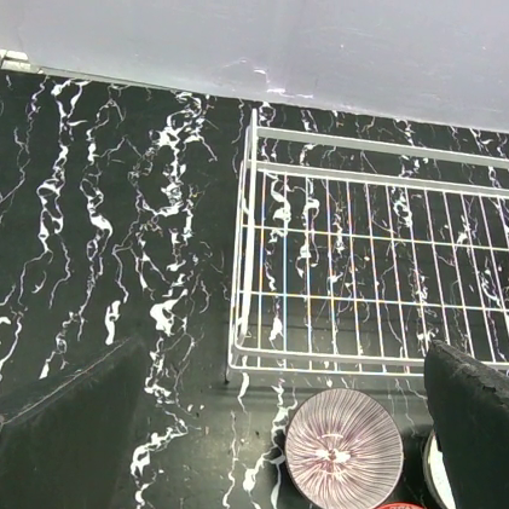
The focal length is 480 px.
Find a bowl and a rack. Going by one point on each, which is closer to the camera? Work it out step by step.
Bowl: at (343, 443), depth ≈ 47.7 cm
Rack: at (379, 249), depth ≈ 61.1 cm
Compare the depths: 47.7 < 61.1
Answer: bowl
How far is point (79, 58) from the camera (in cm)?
64.6
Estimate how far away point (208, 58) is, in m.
0.651
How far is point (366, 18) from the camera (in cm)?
60.6
